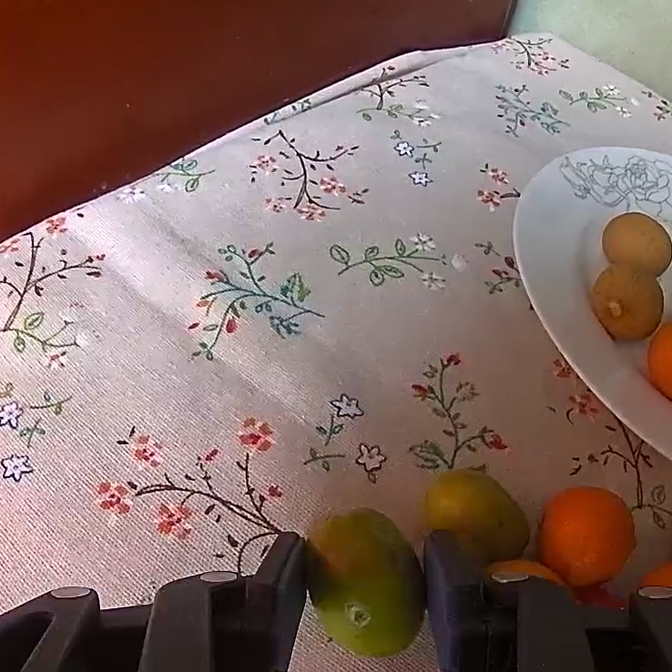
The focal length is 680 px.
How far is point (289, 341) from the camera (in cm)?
22.1
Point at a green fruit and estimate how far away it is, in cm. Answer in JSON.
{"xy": [367, 583], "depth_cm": 13.9}
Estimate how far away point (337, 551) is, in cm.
14.2
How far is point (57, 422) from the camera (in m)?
0.186
